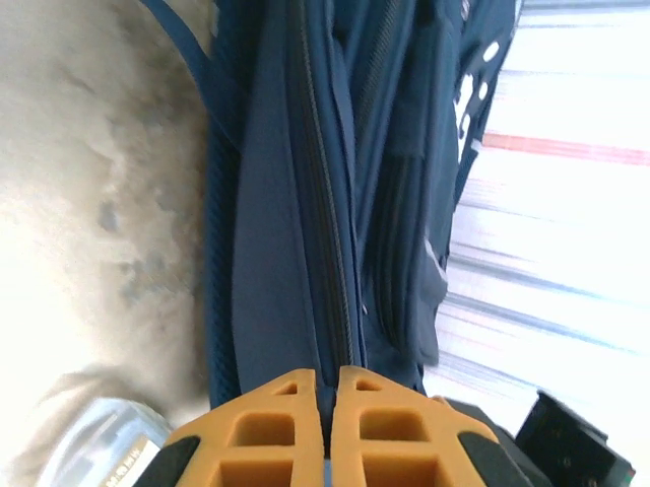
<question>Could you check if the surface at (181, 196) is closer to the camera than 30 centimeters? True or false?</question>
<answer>True</answer>
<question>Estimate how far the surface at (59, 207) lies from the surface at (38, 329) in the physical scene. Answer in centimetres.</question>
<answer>4.1</answer>
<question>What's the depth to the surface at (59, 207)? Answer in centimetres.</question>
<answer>12.4</answer>
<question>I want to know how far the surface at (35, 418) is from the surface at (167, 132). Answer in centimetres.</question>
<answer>11.1</answer>
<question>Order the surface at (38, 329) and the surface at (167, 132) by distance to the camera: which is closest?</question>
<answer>surface at (38, 329)</answer>
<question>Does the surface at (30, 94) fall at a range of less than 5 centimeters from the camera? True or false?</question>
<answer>False</answer>
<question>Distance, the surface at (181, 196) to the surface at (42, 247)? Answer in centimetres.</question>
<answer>5.5</answer>
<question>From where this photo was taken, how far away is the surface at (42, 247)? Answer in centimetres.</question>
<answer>12.2</answer>
